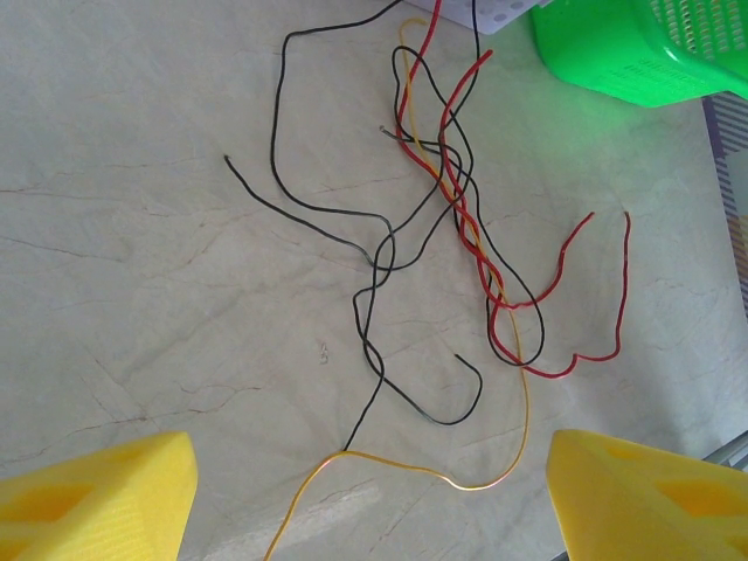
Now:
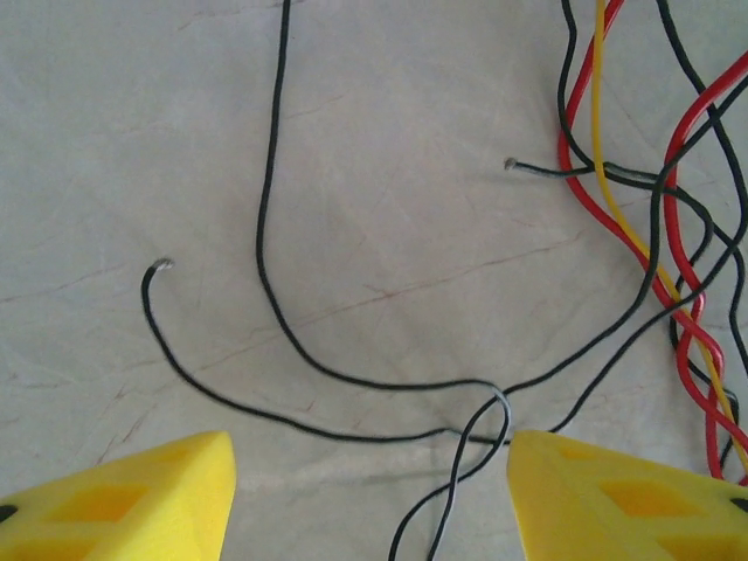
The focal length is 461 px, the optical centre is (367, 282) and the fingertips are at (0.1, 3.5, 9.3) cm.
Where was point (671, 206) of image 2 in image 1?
[445, 153]
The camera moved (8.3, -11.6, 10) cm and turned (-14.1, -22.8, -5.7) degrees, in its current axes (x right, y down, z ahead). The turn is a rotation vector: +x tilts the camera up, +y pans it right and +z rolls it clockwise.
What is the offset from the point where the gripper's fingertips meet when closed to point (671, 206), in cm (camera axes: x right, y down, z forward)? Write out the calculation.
Same point in image 1: (445, 153)
Lens distortion: small
Corrected for the turn = (445, 153) rotated by (14.1, 22.8, 5.7) degrees = (710, 0)
Parallax in y = 0 - 206 = -206 px
Pixels from centre = 0 - 282 = -282 px
Depth = (focal length * move down - pixels from centre * move ahead) / parallax = (461 * (-11.6) - (-282) * 10) / (-206) = (-5347.6 - (-2820)) / (-206) = -2527.6 / (-206) = 12.3 cm
Right of the camera = (x - centre x) * depth / focal length = (671 - 367) * 12.3 / 461 = 8.1 cm
Down from the camera = (y - centre y) * depth / focal length = (206 - 282) * 12.3 / 461 = -2.0 cm
Offset = (right, down, depth) - fingertips = (8.1, -2.0, 12.3) - (0.1, 3.5, 9.3) = (8.0, -5.5, 3.0) cm
Between the fingers? no
